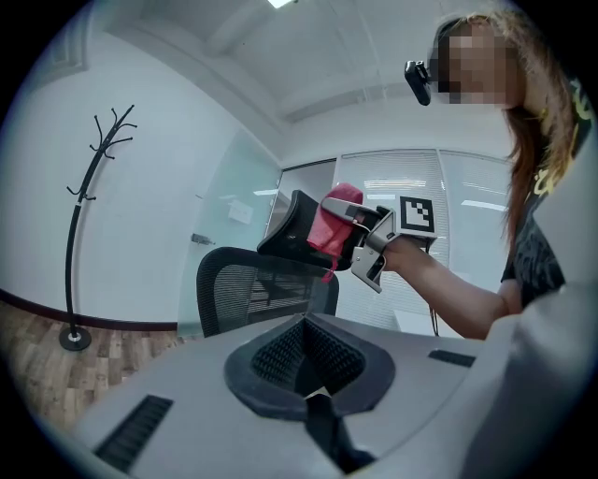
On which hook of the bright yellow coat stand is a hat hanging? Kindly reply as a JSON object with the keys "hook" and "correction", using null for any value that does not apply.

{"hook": null, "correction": "The coat stand is black rather than bright yellow, and no hat is hanging on it."}

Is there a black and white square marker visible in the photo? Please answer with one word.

Yes

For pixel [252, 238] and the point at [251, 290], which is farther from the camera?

pixel [252, 238]

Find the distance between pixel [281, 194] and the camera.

roughly 1.99 m

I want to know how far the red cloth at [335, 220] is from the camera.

roughly 0.24 m

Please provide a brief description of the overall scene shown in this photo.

The photo is a wide-angle view of an indoor room with pale walls, a wood-look floor and window blinds. A person with long hair, whose face is pixelated, holds up a metal gripping device that carries a pinkish-red cloth. Black mesh seating and a dark stand with hooks are also visible.

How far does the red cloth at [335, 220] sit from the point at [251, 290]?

roughly 0.25 m

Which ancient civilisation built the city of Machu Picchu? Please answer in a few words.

The Inca civilisation

